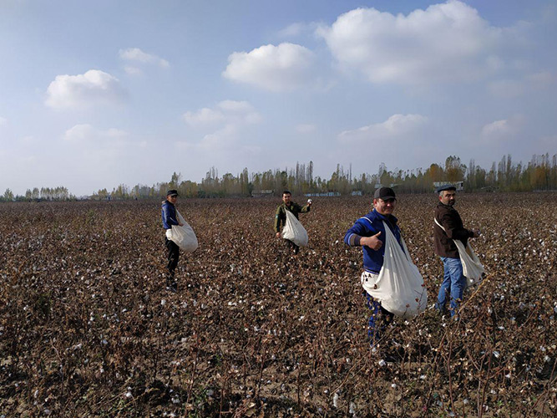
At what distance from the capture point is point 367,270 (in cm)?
336

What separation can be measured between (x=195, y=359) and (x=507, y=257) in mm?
7370

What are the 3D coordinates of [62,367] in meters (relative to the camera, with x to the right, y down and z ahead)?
(-1.94, 1.42, 2.93)

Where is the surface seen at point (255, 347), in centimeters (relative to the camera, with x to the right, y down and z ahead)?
(-25, 154, 368)

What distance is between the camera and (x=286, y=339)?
3.79 meters

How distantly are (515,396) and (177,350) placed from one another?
3.19m

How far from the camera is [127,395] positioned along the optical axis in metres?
2.57

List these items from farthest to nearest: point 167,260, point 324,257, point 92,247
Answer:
point 92,247 > point 324,257 > point 167,260

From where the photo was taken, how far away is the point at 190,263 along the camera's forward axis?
7323mm

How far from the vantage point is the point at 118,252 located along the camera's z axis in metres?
8.95

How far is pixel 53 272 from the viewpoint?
21.1ft

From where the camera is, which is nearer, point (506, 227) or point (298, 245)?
point (298, 245)

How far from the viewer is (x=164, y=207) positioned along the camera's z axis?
19.5 feet

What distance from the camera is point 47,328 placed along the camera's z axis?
158 inches

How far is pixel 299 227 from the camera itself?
6.98m

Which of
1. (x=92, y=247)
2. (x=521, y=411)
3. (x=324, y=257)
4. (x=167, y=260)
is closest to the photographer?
(x=521, y=411)

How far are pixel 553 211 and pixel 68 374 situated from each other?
19170 mm

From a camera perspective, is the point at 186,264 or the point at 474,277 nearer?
the point at 474,277

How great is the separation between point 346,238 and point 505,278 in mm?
4113

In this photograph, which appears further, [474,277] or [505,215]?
[505,215]

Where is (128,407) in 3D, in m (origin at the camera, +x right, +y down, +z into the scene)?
(-1.32, 1.74, 2.88)

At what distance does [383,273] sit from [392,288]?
0.15 meters

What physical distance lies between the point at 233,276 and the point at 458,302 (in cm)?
370
